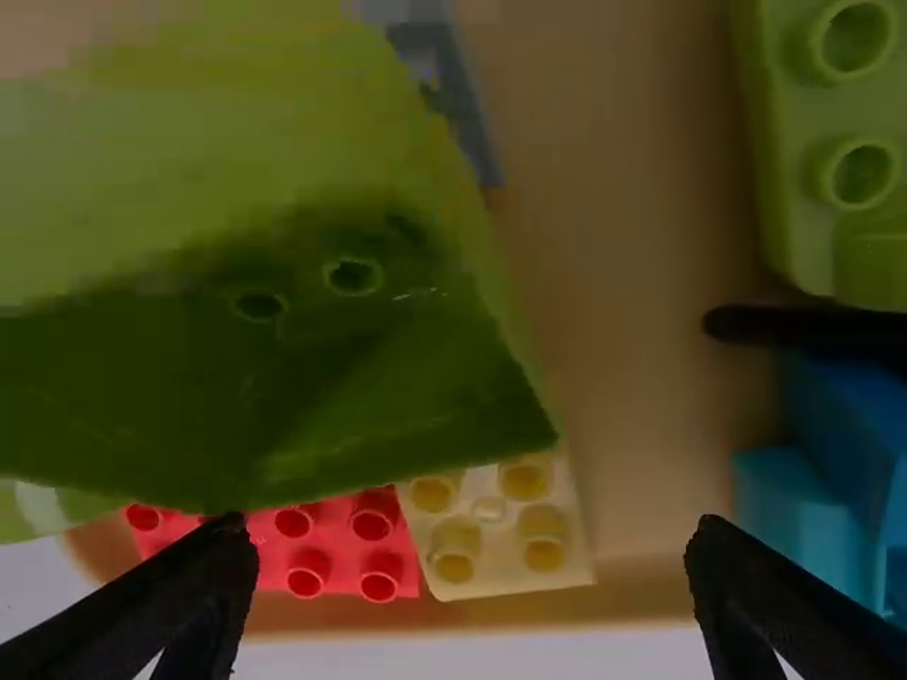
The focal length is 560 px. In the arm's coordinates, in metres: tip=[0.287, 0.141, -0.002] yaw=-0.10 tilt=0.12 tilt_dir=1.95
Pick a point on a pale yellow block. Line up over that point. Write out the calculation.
Pale yellow block: at (495, 529)
Where the gripper would land: (470, 513)
Error right in the picture ≈ 0.004 m
Error up in the picture ≈ -0.004 m
Picture right, in the arm's axes = (cos(yaw), sin(yaw)) = (cos(-0.10), sin(-0.10)) = (0.995, -0.100)
Picture up, in the arm's axes = (-sin(yaw), cos(yaw)) = (0.100, 0.995)
Move = error right · picture right + error up · picture up = 0.004 · (0.995, -0.100) + (-0.004) · (0.100, 0.995) = (0.004, -0.004) m
Goal = tip + move = (0.287, 0.141) + (0.004, -0.004) = (0.291, 0.137) m
Length of the move = √(0.004² + (-0.004)²) = 0.006 m
Already lined up (within 0.02 m)? 0.006 < 0.02, so yes
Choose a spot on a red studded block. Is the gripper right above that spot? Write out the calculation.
Red studded block: at (329, 539)
Where the gripper would land: (470, 513)
Error right in the picture ≈ -0.031 m
Error up in the picture ≈ -0.013 m
Picture right, in the arm's axes = (cos(yaw), sin(yaw)) = (cos(-0.10), sin(-0.10)) = (0.995, -0.100)
Picture up, in the arm's axes = (-sin(yaw), cos(yaw)) = (0.100, 0.995)
Move = error right · picture right + error up · picture up = -0.031 · (0.995, -0.100) + (-0.013) · (0.100, 0.995) = (-0.032, -0.010) m
Goal = tip + move = (0.287, 0.141) + (-0.032, -0.010) = (0.255, 0.131) m
Length of the move = √((-0.032)² + (-0.010)²) = 0.034 m
Lined up (within 0.02 m)? 0.034 ≥ 0.02, so no
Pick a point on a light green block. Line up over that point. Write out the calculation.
Light green block: at (829, 142)
Where the gripper would land: (470, 513)
Error right in the picture ≈ 0.047 m
Error up in the picture ≈ 0.065 m
Picture right, in the arm's axes = (cos(yaw), sin(yaw)) = (cos(-0.10), sin(-0.10)) = (0.995, -0.100)
Picture up, in the arm's axes = (-sin(yaw), cos(yaw)) = (0.100, 0.995)
Move = error right · picture right + error up · picture up = 0.047 · (0.995, -0.100) + 0.065 · (0.100, 0.995) = (0.053, 0.060) m
Goal = tip + move = (0.287, 0.141) + (0.053, 0.060) = (0.340, 0.201) m
Length of the move = √(0.053² + 0.060²) = 0.080 m
Already lined up (within 0.02 m)? 0.080 ≥ 0.02, so no
